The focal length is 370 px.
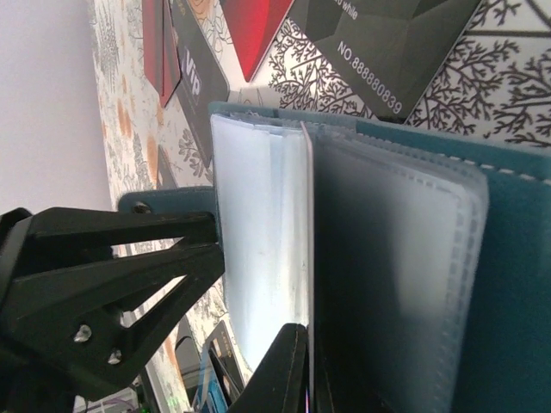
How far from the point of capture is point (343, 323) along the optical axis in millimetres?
98

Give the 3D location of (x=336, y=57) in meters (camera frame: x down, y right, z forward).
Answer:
(-0.039, 0.016, 0.096)

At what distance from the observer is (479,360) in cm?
6.3

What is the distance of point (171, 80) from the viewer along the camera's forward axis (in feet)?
0.751

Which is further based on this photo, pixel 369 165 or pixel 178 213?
pixel 178 213

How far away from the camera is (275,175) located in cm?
11.3

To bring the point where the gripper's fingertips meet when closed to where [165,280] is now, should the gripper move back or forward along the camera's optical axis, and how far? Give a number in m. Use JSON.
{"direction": "forward", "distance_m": 0.066}

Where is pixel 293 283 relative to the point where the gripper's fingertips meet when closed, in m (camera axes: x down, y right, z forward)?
(-0.010, -0.004, 0.023)

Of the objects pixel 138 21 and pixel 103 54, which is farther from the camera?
pixel 103 54

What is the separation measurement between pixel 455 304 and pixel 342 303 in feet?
0.125

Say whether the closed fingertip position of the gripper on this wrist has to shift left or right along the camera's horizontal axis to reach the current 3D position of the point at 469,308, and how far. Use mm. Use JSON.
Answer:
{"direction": "right", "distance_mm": 25}

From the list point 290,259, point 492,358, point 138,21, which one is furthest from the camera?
point 138,21

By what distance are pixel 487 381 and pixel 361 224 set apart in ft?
0.127

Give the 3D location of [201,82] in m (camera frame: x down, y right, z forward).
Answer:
(-0.061, -0.036, 0.185)

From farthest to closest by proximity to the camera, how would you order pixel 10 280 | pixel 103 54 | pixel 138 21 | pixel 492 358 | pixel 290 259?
pixel 103 54 → pixel 138 21 → pixel 10 280 → pixel 290 259 → pixel 492 358

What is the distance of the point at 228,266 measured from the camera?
0.551ft

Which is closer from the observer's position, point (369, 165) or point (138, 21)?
point (369, 165)

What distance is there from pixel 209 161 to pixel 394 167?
0.137m

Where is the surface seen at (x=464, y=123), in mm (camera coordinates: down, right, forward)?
(-16, 36, 67)

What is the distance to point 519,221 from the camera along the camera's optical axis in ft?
0.174

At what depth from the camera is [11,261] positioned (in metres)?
0.156

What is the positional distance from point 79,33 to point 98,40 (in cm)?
11.0

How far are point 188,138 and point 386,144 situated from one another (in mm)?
162

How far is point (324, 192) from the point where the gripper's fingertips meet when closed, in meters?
0.039

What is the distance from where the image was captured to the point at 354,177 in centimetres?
8.2

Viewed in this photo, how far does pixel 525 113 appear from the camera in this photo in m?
0.057

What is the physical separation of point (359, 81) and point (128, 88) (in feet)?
1.063
